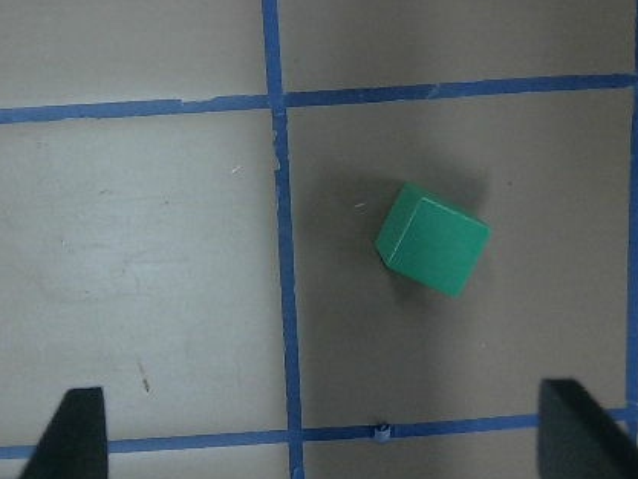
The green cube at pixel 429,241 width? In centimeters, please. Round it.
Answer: 6 centimeters
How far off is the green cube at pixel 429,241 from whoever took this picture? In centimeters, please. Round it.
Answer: 43 centimeters
